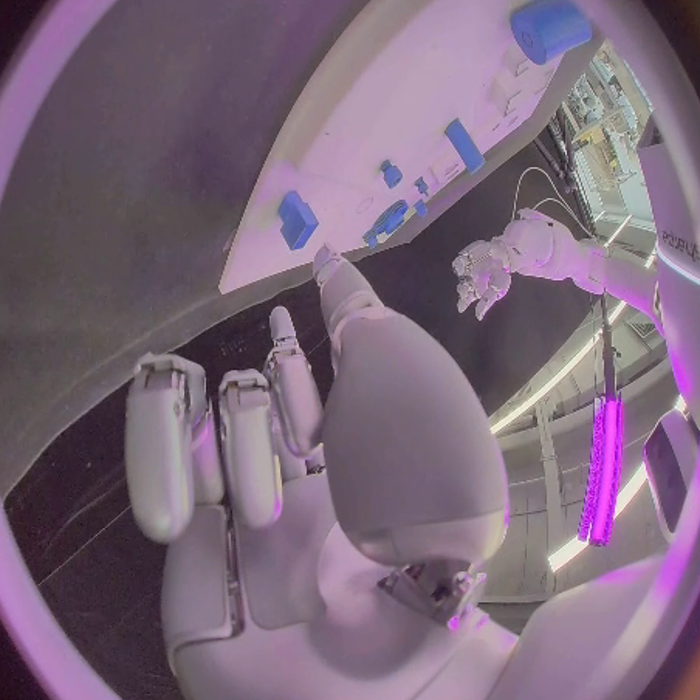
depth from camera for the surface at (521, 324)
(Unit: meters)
1.020 meters
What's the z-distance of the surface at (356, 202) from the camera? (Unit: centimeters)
19.1 centimeters
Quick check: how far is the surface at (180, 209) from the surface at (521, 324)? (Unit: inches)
58.0 inches
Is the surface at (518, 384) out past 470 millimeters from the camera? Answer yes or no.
yes
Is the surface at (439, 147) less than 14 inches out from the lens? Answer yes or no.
yes
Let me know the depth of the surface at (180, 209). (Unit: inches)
2.9 inches
